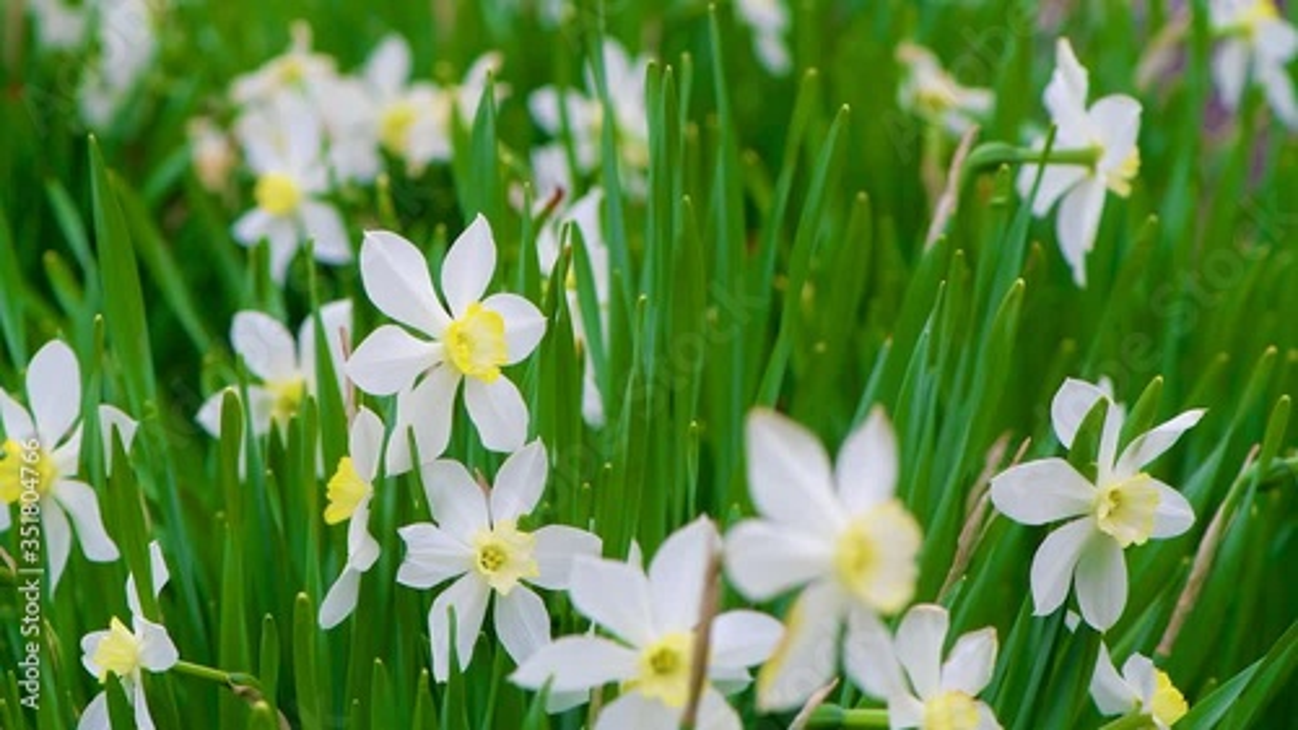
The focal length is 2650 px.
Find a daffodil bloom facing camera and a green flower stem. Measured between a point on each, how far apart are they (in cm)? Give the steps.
Daffodil bloom facing camera: at (821, 546), depth ≈ 61.7 cm
Green flower stem: at (847, 718), depth ≈ 74.1 cm
Difference across the image ≈ 5.8 cm
Depth difference = 74.1 - 61.7 = 12.4 cm
Total distance = √(difference across the image² + depth difference²) = √(5.8² + 12.4²) = 13.7 cm
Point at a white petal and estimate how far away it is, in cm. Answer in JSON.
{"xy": [803, 650], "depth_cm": 63.5}
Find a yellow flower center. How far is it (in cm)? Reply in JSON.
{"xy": [878, 557], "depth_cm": 61.8}
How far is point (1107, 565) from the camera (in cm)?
79.8
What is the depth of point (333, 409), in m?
0.919
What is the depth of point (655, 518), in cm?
90.1
